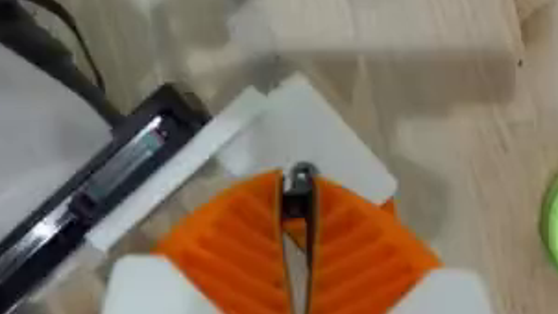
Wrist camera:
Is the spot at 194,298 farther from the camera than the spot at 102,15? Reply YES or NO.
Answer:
NO
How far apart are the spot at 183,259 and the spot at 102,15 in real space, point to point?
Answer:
Approximately 26.9 centimetres
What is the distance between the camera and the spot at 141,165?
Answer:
Approximately 21.3 centimetres
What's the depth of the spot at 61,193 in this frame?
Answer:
Approximately 21.2 centimetres
